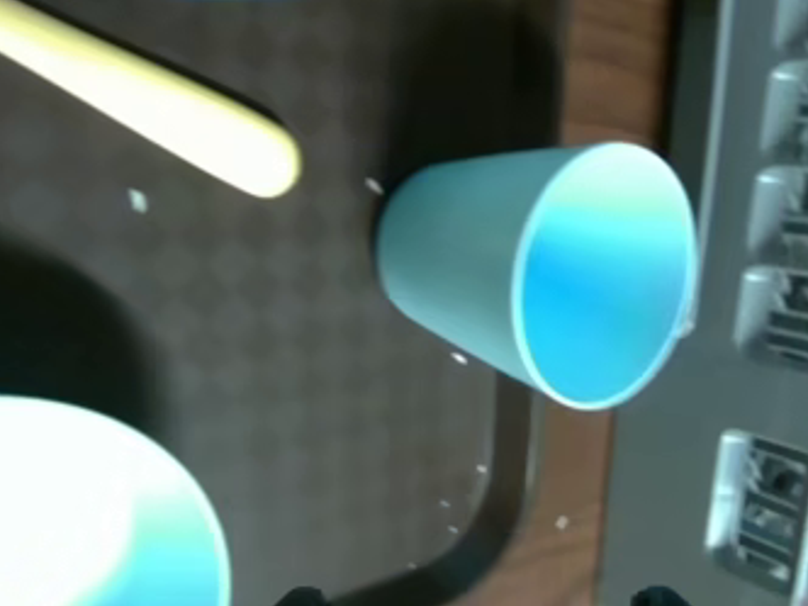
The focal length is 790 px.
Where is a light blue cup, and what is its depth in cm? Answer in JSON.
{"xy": [578, 259], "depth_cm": 27.0}
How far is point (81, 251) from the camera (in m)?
0.212
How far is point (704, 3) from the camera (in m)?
0.330
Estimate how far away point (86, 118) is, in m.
0.206
